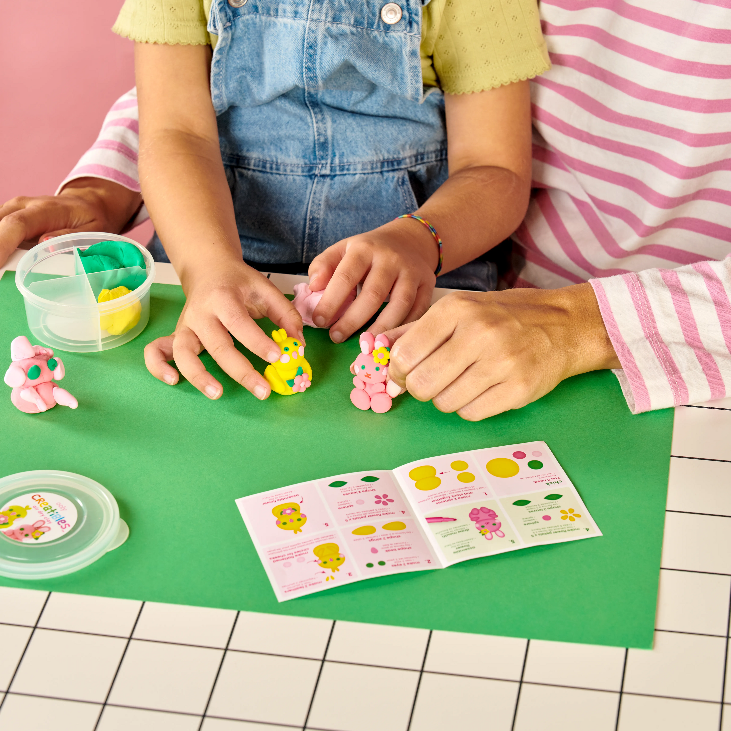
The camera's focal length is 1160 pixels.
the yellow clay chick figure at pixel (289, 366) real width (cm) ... 2.7
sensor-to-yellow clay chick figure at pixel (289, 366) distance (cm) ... 68.0
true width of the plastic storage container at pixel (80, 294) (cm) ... 8.7
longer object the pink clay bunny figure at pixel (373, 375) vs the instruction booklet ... instruction booklet
